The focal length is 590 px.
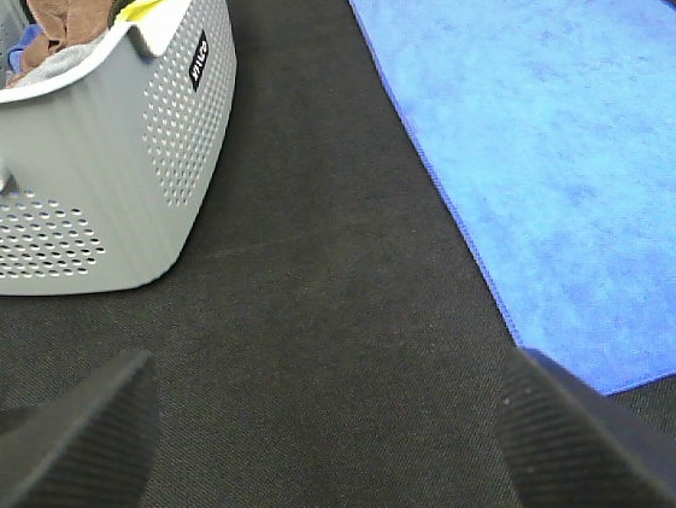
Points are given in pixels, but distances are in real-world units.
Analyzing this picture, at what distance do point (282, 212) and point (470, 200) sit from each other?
157 millimetres

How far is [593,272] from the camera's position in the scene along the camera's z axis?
1.450ft

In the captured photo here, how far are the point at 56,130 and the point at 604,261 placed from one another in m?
0.381

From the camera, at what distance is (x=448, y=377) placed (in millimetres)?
395

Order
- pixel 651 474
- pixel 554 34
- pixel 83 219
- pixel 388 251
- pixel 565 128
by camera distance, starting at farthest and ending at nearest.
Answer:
1. pixel 554 34
2. pixel 565 128
3. pixel 388 251
4. pixel 83 219
5. pixel 651 474

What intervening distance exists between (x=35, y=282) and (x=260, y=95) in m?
0.286

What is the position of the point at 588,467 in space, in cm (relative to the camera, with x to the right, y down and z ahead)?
(3.6, 3.1, 8.8)

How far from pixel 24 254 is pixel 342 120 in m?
0.303

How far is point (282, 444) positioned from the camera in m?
0.372

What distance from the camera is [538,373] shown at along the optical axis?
10.5 centimetres

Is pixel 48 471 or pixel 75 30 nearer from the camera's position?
pixel 48 471

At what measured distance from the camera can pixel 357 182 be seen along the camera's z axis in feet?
1.692

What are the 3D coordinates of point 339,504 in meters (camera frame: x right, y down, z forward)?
(0.001, 0.144, 0.348)

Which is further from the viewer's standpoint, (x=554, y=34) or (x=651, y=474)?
(x=554, y=34)

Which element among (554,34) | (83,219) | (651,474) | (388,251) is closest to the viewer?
(651,474)

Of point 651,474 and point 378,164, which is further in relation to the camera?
point 378,164

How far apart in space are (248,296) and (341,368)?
93mm

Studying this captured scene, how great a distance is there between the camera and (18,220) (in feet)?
1.253

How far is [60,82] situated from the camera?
315 mm

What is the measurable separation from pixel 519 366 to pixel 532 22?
0.640 meters

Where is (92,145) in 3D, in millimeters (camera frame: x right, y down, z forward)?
(-144, -64, 347)

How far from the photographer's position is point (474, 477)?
0.354 m

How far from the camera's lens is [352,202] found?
50.2 centimetres
